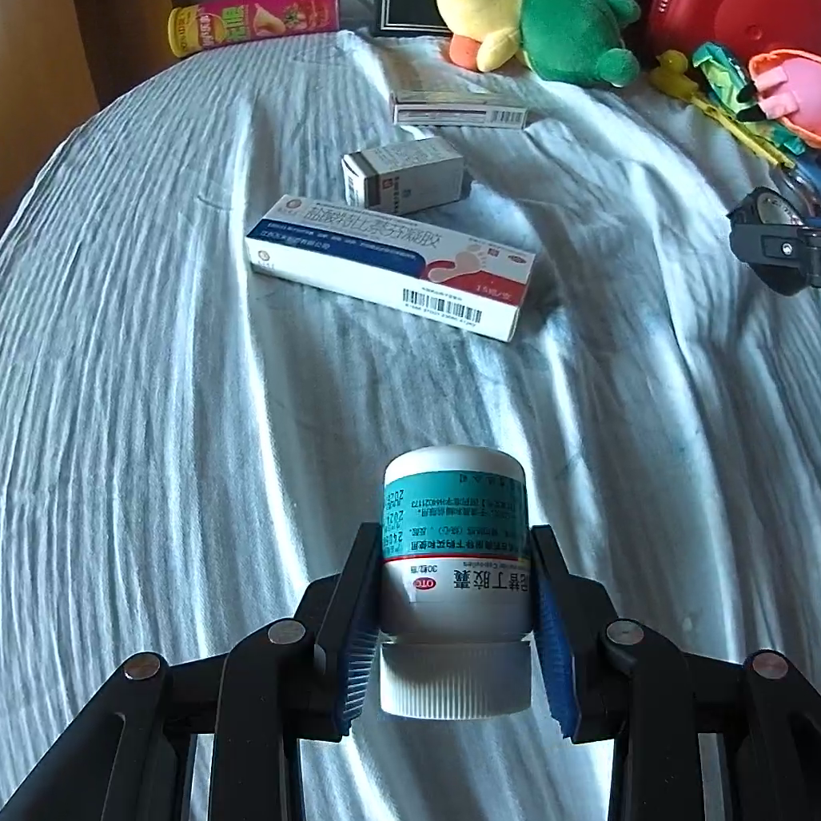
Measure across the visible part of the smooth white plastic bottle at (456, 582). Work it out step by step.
True size ≈ 3.2 cm
Opposite edges: (381, 582), (531, 582)
Apparent size = 531 − 381 = 150 px
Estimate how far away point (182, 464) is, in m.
0.166
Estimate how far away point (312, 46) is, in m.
0.404
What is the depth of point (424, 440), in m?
0.182
